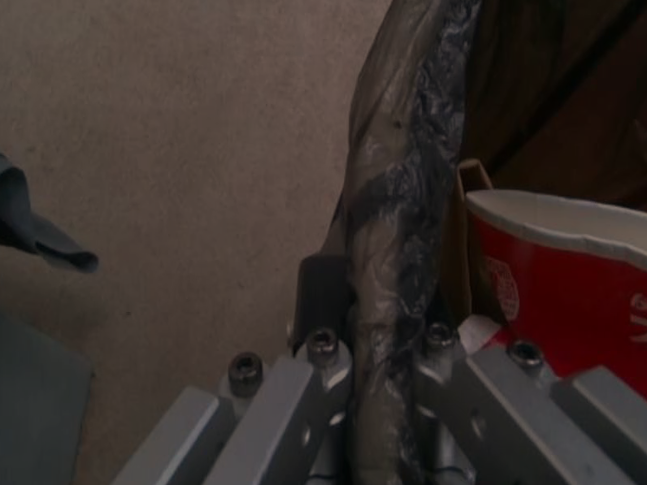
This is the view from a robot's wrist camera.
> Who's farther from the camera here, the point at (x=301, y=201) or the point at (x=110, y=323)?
the point at (x=301, y=201)
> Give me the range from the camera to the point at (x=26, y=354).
34.5 cm
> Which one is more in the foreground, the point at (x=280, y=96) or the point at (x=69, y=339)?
the point at (x=69, y=339)
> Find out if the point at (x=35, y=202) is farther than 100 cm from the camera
no
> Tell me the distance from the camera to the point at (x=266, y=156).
55.6 cm
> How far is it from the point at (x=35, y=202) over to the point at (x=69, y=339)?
16.5 cm
